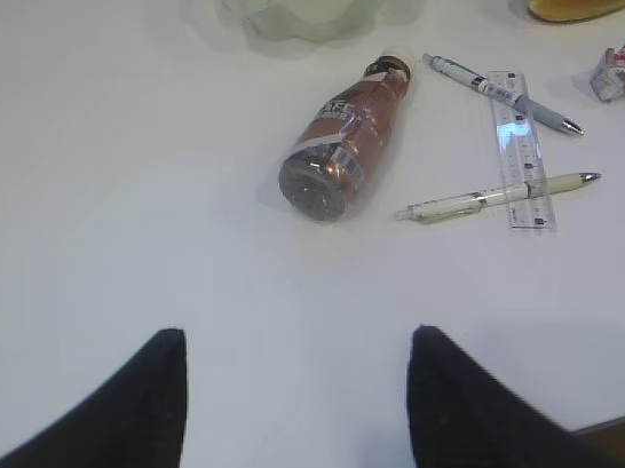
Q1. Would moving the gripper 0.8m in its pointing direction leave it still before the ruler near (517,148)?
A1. Nope

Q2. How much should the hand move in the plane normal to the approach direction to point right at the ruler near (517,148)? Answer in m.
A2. Go 0.172m right and 0.032m down.

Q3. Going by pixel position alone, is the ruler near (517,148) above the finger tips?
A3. Yep.

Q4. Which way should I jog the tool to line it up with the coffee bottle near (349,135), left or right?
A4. Confirmed: right.

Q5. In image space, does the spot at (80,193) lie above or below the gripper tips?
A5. The spot at (80,193) appears above the gripper tips in the photo.

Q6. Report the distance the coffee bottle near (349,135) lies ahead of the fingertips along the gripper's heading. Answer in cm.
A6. The coffee bottle near (349,135) is 27.8cm ahead.

